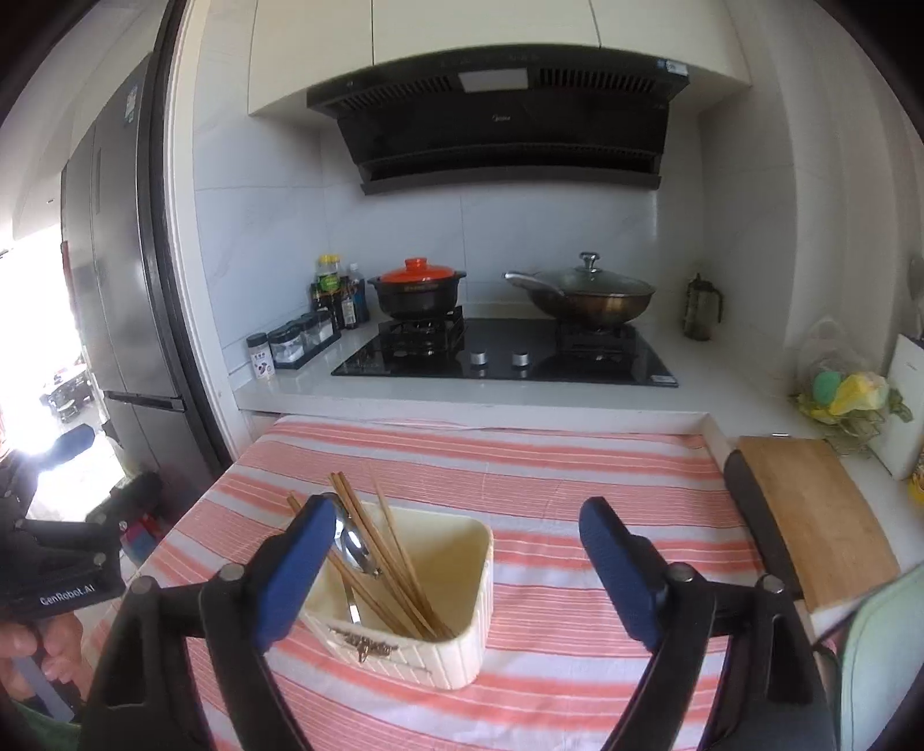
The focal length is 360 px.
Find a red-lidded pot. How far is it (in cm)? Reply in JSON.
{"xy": [418, 290], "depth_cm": 81.0}
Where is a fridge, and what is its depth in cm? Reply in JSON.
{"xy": [161, 420], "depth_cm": 83.5}
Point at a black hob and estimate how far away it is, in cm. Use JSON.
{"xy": [454, 345], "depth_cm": 88.1}
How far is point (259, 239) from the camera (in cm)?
79.1
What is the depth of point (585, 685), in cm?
23.6
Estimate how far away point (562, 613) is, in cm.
31.4
